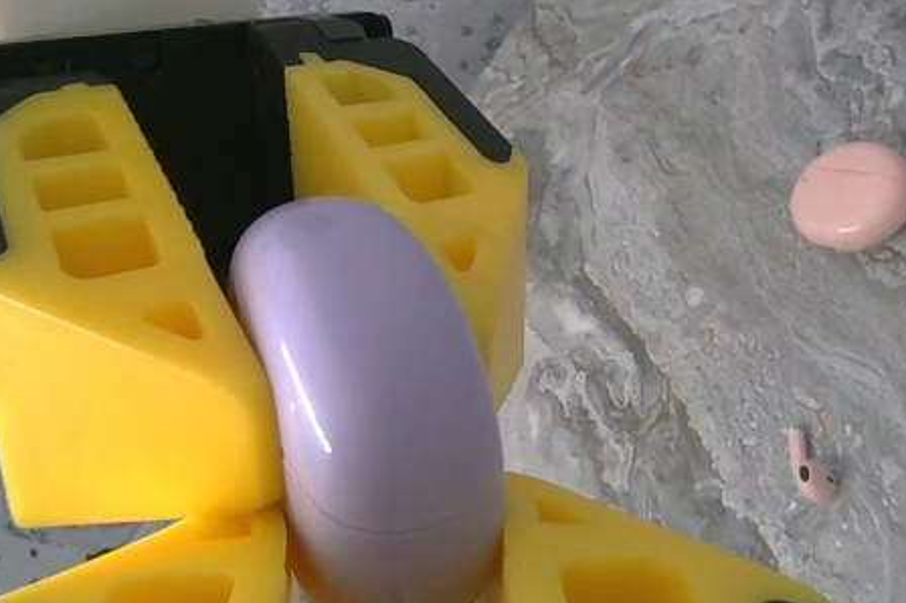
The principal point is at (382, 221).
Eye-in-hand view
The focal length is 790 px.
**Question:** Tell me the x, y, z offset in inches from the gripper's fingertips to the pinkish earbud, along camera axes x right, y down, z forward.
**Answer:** 6.3, 2.4, 7.8

